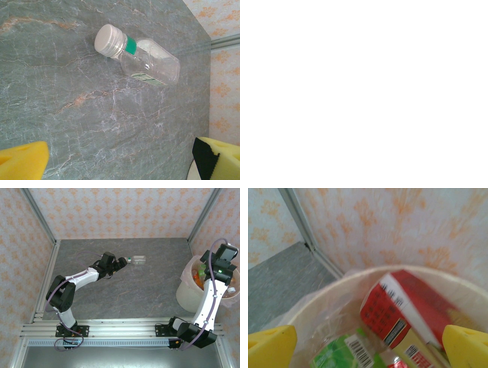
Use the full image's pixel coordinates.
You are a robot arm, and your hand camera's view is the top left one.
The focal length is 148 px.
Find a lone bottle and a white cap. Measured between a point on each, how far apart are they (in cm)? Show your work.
Lone bottle: pixel (150, 63), depth ≈ 22.1 cm
White cap: pixel (108, 40), depth ≈ 18.4 cm
Gap across the image ≈ 6.4 cm
Depth gap = 22.1 − 18.4 = 3.7 cm
Distance = √(gap across the image² + depth gap²) = √(6.4² + 3.7²) = 7.4 cm
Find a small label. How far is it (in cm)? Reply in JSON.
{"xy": [147, 78], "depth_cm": 25.0}
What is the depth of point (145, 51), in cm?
21.8
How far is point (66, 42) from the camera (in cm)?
19.1
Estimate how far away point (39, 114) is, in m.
0.167
